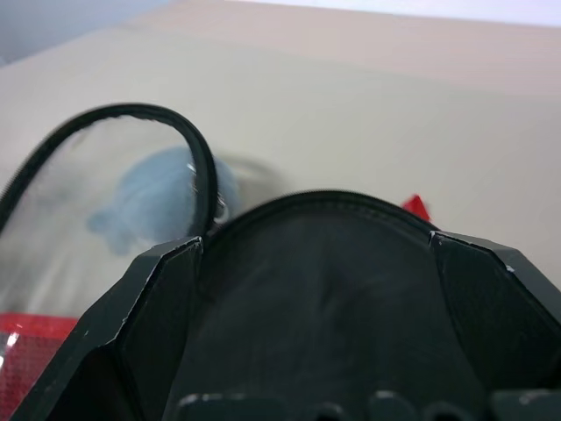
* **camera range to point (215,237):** 18 cm
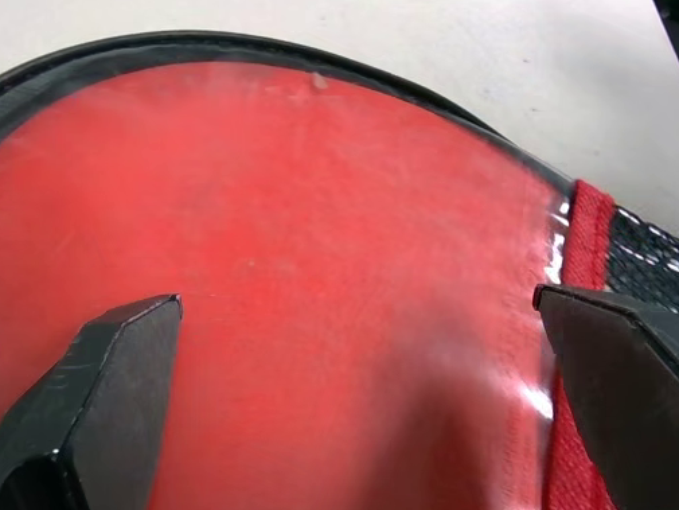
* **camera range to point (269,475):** 9 cm
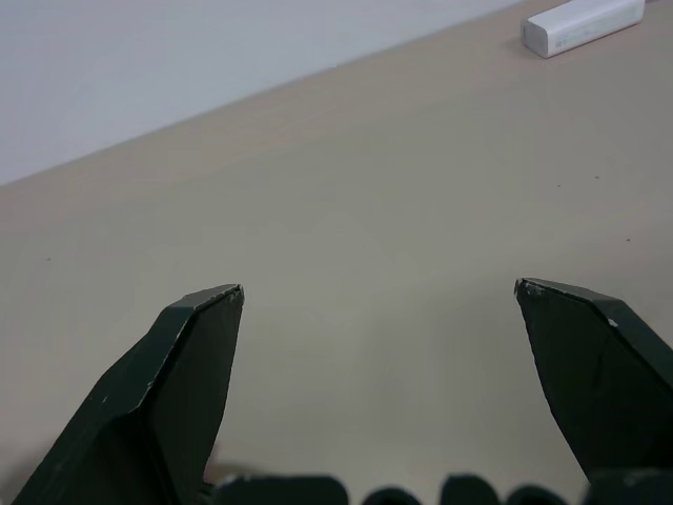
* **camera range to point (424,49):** 48 cm
